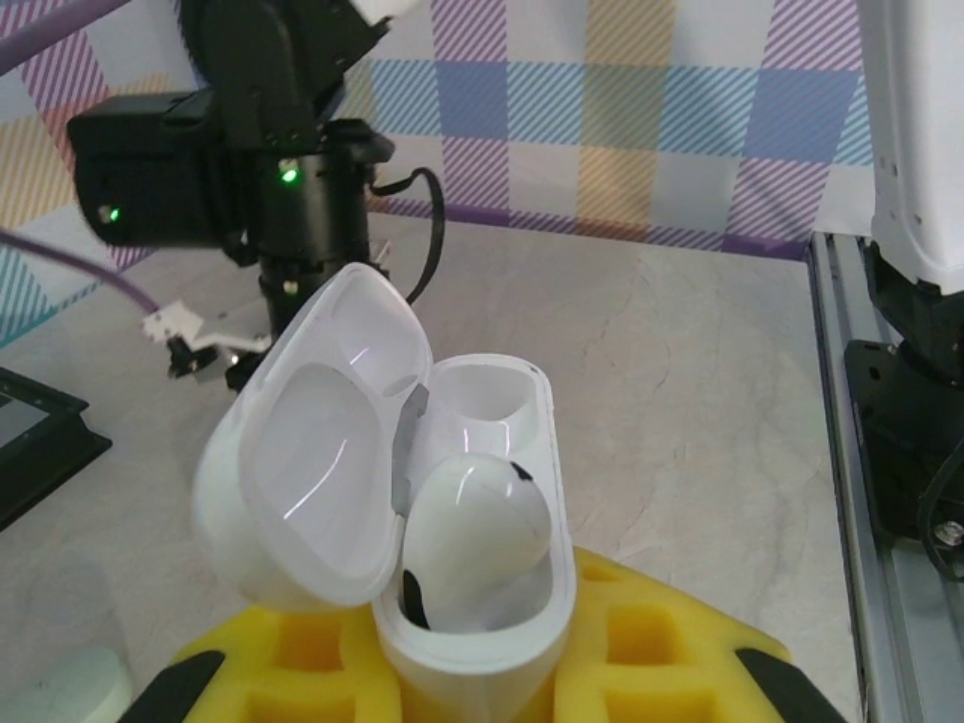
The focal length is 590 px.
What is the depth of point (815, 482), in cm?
37.9
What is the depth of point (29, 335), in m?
0.572
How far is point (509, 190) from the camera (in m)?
0.754
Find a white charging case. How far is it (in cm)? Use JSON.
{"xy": [317, 463], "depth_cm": 6.1}
